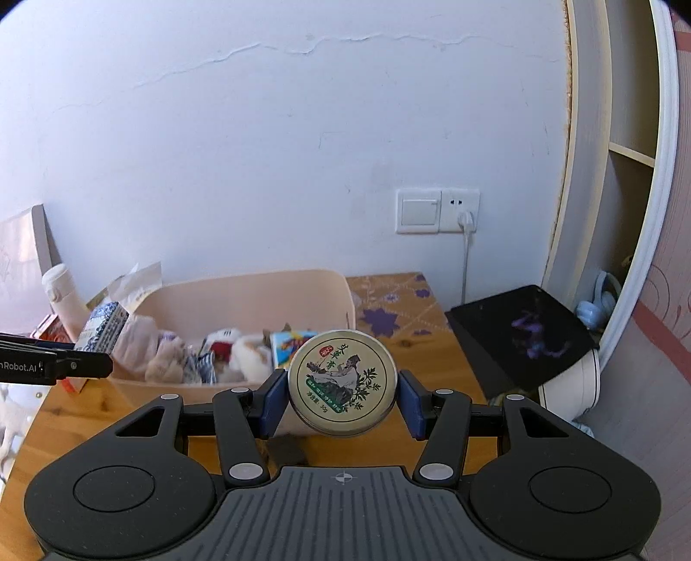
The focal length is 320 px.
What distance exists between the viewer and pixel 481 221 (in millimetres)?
596

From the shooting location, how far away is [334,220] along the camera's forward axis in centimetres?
58.0

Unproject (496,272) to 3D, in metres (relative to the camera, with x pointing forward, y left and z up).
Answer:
(0.664, -0.342, 0.060)

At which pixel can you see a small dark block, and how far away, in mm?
[287, 449], 304 mm

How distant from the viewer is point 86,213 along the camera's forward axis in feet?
1.65

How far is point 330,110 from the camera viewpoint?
469mm

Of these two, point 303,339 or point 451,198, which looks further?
point 451,198

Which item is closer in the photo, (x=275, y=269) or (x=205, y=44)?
(x=205, y=44)

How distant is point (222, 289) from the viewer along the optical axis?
17.32 inches

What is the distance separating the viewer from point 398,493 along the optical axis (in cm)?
5.2

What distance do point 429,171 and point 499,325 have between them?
12.63 inches

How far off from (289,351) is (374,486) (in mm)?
261

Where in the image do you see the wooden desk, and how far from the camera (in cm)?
[436,358], 44.2 cm

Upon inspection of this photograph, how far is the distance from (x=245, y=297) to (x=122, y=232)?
352 mm

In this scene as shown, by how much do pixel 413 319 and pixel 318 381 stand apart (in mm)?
421

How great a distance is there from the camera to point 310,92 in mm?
449

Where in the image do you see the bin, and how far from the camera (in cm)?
[259, 298], 45.1 cm

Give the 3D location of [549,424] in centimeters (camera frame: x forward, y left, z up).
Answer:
(7.0, -5.6, -3.4)

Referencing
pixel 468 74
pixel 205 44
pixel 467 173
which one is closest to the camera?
pixel 205 44

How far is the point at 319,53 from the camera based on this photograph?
1.350ft
